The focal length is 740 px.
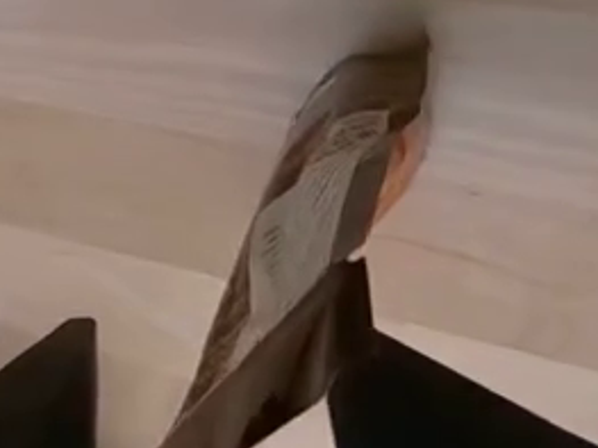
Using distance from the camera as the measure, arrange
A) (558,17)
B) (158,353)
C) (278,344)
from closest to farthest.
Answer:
(278,344)
(558,17)
(158,353)

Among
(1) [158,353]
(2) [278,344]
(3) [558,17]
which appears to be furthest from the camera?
(1) [158,353]

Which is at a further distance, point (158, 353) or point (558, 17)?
point (158, 353)

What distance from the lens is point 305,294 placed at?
101 mm

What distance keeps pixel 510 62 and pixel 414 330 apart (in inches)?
3.21

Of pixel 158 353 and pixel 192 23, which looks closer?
pixel 192 23

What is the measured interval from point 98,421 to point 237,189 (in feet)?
0.43

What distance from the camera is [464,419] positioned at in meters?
0.08

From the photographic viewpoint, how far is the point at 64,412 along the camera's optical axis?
7.1cm

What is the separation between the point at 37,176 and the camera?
0.737 ft

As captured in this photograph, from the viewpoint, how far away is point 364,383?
99mm

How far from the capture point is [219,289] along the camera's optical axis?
0.23m

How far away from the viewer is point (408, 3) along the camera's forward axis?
0.581 ft

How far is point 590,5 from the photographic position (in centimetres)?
17.0

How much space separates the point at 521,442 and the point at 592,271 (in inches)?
5.56

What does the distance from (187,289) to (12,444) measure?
17.3 centimetres

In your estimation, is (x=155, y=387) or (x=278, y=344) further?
(x=155, y=387)

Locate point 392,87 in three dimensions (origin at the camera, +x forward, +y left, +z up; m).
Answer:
(0.167, -0.019, 0.030)

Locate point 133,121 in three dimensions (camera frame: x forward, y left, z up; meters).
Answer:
(0.207, 0.048, 0.029)

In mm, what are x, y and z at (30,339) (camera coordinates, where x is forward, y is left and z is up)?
(264, 100, -44)

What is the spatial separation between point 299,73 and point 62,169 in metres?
0.08

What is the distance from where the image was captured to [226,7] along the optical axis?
0.19 meters

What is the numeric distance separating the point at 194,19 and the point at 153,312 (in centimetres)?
10.0
